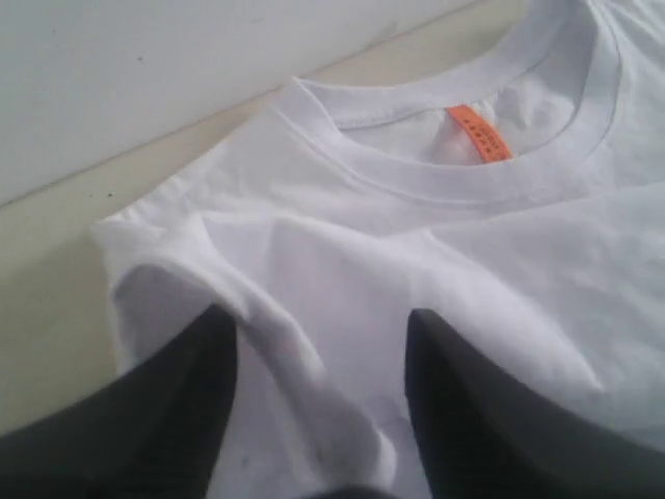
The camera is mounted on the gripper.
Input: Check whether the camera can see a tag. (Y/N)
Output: Y
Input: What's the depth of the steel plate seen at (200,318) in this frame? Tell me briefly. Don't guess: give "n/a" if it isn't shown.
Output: n/a
